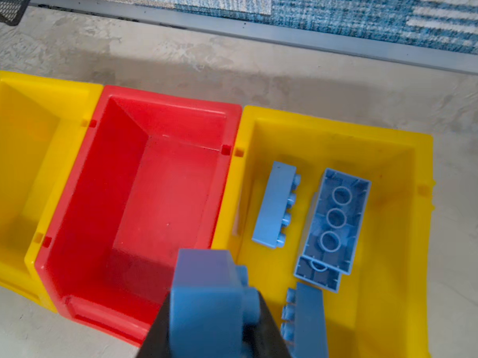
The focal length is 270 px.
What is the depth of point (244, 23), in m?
0.34
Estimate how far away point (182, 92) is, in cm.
30.2
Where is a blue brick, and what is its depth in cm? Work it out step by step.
Location: (336, 215)
Endpoints: (318, 286), (346, 174)
Size in pixels = sqrt((346 - 318)^2 + (286 - 174)^2) = 115 px
Actual size ≈ 8.0 cm
Depth = focal length * actual size / size in pixels = 270 * 8.0 / 115 = 18.8 cm
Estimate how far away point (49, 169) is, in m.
0.31
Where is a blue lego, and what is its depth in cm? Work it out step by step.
Location: (283, 182)
Endpoints: (266, 245), (288, 165)
Size in pixels = sqrt((288 - 266)^2 + (245 - 165)^2) = 83 px
Actual size ≈ 6.2 cm
Depth = focal length * actual size / size in pixels = 270 * 6.2 / 83 = 20.2 cm
